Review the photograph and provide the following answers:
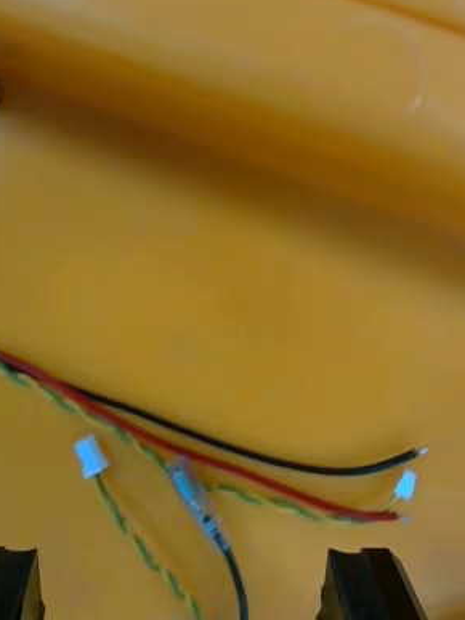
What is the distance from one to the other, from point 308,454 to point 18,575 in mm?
74

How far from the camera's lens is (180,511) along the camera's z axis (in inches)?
6.03

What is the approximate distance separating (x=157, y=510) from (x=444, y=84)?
0.385ft

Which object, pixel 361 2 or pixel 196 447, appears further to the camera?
pixel 196 447

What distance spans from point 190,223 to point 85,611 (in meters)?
0.10

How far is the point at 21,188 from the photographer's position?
139mm

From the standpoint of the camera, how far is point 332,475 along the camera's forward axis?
0.493ft

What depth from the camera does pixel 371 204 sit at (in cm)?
12.8

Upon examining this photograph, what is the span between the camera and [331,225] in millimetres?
139

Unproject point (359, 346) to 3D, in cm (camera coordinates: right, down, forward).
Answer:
(2.8, 0.8, 14.4)

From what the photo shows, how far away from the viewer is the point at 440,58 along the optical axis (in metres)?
0.07

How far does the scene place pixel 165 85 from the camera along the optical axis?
77 mm

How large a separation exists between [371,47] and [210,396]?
9.3 cm

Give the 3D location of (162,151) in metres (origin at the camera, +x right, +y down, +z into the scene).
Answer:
(-0.015, -0.035, 0.137)

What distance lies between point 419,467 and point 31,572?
9.0cm

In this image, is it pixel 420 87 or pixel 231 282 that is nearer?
pixel 420 87

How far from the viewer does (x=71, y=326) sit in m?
0.14

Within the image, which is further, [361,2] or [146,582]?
[146,582]

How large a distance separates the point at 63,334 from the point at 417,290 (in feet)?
0.26

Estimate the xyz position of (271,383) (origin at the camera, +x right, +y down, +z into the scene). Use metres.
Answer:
(0.009, 0.017, 0.146)

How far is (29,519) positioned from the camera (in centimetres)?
15.5
